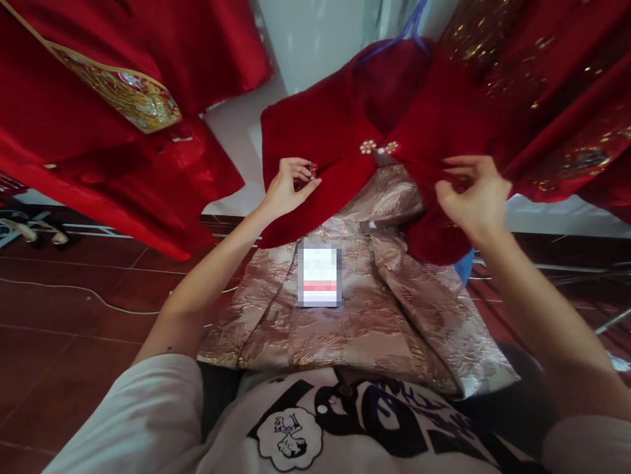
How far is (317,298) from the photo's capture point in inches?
15.22

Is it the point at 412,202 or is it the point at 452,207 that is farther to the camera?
the point at 412,202

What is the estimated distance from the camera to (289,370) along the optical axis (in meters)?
0.257

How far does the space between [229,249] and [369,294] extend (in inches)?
10.12

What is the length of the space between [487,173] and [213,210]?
3.464 ft

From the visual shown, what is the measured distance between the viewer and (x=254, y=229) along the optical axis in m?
0.332

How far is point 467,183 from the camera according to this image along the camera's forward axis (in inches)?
11.07

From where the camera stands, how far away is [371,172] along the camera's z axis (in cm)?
36.2

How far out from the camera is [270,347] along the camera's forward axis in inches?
11.08

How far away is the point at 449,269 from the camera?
0.444m

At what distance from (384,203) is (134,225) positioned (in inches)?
24.83

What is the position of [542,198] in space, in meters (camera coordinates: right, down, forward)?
(0.301, -0.066, 0.292)

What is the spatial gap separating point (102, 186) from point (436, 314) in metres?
0.750

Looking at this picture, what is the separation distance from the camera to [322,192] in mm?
374

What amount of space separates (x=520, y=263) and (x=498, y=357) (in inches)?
8.53

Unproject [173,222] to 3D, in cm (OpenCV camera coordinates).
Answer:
(-46.7, -6.3, 69.9)

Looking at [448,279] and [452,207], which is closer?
[452,207]

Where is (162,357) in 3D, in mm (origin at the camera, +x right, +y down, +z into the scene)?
(-148, 154, 201)

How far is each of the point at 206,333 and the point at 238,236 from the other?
19.9 centimetres

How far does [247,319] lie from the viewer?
1.071ft
